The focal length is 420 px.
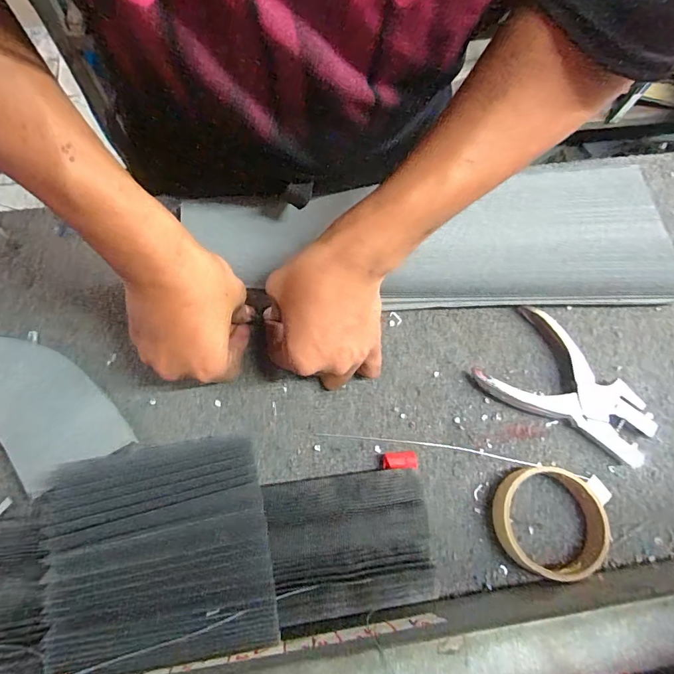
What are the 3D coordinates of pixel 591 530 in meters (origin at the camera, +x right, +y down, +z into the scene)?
(0.207, 0.158, 0.356)

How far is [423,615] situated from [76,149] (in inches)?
14.73

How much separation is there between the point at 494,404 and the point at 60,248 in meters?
0.46

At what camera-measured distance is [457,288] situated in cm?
41.7

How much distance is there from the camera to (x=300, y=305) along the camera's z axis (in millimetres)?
315

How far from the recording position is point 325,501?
1.100 feet

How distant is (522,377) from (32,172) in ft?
1.36

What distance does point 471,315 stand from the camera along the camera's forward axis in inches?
16.93

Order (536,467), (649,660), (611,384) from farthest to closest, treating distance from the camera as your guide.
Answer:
(611,384)
(536,467)
(649,660)

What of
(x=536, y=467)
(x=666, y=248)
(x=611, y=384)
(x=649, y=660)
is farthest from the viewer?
(x=666, y=248)

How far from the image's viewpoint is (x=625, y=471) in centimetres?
39.0

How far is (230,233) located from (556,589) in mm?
416

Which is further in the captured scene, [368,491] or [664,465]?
[664,465]

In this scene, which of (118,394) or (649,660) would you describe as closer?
(649,660)

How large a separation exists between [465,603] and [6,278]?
51.2cm

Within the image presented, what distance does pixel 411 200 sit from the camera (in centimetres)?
28.2

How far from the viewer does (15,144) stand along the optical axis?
0.740 ft

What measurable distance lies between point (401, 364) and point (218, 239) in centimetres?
21.9

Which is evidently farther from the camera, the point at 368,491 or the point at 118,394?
the point at 118,394

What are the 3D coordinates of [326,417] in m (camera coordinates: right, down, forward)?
(-0.010, 0.073, 0.389)

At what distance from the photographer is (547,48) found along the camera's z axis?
0.800 ft

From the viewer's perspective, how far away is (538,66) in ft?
0.81

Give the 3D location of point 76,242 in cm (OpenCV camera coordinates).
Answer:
(-26.9, -9.8, 42.8)
